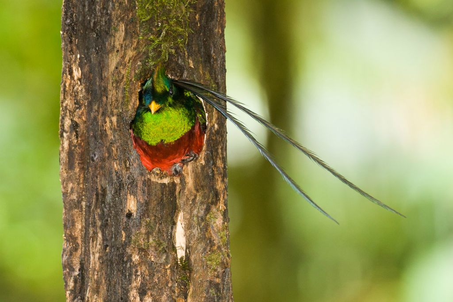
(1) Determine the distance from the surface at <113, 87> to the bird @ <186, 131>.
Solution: 12.2 cm
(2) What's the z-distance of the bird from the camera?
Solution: 88.3 cm
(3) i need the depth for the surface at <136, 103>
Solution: 87.2 cm
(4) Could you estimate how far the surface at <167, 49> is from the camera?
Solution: 87.2 cm
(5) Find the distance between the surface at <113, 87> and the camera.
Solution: 86.6 cm
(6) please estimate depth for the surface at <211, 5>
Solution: 92.2 cm
